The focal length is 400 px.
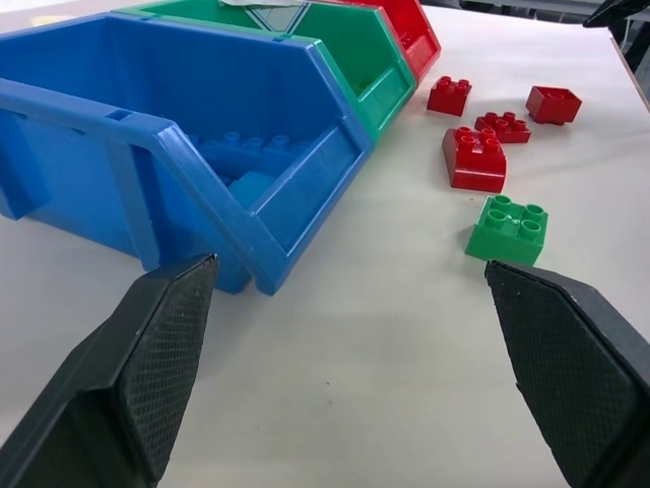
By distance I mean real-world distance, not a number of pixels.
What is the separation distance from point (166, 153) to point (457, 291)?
14.0cm

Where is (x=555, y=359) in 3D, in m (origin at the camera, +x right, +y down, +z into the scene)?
(0.043, 0.021, 0.073)

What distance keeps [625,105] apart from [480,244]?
31.9cm

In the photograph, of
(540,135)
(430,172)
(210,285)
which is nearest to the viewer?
(210,285)

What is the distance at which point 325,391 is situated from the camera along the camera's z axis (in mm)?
145

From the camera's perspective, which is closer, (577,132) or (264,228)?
(264,228)

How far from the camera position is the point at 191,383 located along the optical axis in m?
0.083

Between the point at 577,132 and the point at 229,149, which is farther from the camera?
the point at 577,132

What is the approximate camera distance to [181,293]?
0.255ft

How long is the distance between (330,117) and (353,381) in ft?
0.454

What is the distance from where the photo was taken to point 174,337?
0.239ft

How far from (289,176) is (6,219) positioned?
0.527 feet

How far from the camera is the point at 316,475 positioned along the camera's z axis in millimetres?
122

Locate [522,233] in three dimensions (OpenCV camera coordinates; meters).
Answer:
(0.096, -0.006, 0.191)

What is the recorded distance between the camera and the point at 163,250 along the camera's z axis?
6.45 inches

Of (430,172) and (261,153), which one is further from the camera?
(430,172)

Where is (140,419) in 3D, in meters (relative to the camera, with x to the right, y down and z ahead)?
(-0.028, 0.027, 0.061)

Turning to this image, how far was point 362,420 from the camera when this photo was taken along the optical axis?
13.7 centimetres

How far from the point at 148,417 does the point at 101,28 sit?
9.58 inches

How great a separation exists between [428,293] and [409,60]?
0.717 feet

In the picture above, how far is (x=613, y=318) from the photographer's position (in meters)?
0.067

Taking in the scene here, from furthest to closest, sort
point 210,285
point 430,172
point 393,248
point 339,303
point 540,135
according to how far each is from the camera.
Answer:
point 540,135 → point 430,172 → point 393,248 → point 339,303 → point 210,285

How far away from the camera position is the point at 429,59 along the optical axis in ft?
1.208
